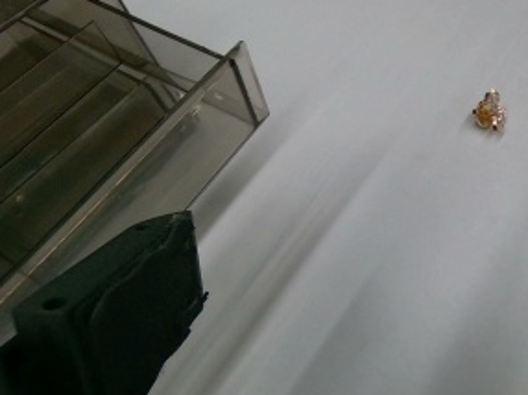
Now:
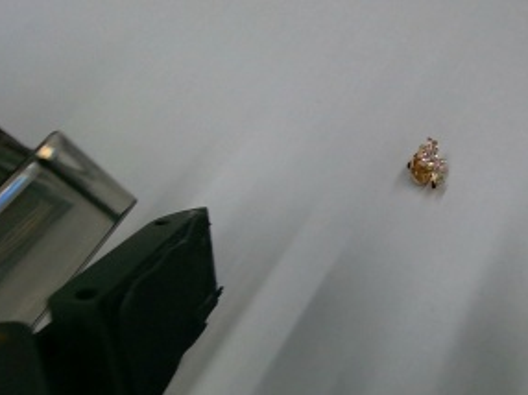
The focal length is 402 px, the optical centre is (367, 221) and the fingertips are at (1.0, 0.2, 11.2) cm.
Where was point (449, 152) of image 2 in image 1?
[509, 101]
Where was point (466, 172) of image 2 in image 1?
[523, 117]
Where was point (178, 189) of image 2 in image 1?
[275, 130]
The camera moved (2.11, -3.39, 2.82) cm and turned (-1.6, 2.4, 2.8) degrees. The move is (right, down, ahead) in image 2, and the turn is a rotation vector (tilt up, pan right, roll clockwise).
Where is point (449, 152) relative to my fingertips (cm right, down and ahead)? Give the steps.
Match in image 1: (509, 101)
Lens distortion: small
Corrected for the turn = (509, 101) rotated by (1.6, -2.4, -2.8) degrees = (485, 84)
Parallax in y = 84 - 152 = -68 px
Pixels from centre = 84 - 221 = -137 px
Depth = (focal length * move down - pixels from centre * move ahead) / parallax = (402 * (-3.39) - (-137) * 2.82) / (-68) = (-1362.78 - (-386.34)) / (-68) = -976.44 / (-68) = 14.4 cm
Right of the camera = (x - centre x) * depth / focal length = (449 - 367) * 14.4 / 402 = 2.9 cm
Down from the camera = (y - centre y) * depth / focal length = (152 - 221) * 14.4 / 402 = -2.5 cm
Offset = (right, down, depth) - fingertips = (2.9, -2.5, 14.4) - (1.0, 0.2, 11.2) = (1.9, -2.7, 3.2) cm
If I closed now, would that point be between the fingertips? no
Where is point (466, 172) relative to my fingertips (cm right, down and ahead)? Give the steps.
Match in image 1: (523, 117)
Lens distortion: small
Corrected for the turn = (523, 117) rotated by (1.6, -2.4, -2.8) degrees = (500, 100)
Parallax in y = 100 - 172 = -72 px
Pixels from centre = 100 - 221 = -121 px
Depth = (focal length * move down - pixels from centre * move ahead) / parallax = (402 * (-3.39) - (-121) * 2.82) / (-72) = (-1362.78 - (-341.22)) / (-72) = -1021.56 / (-72) = 14.2 cm
Right of the camera = (x - centre x) * depth / focal length = (466 - 367) * 14.2 / 402 = 3.5 cm
Down from the camera = (y - centre y) * depth / focal length = (172 - 221) * 14.2 / 402 = -1.7 cm
Offset = (right, down, depth) - fingertips = (3.5, -1.7, 14.2) - (1.0, 0.2, 11.2) = (2.5, -1.9, 3.0) cm
If I closed now, would that point be between the fingertips? no
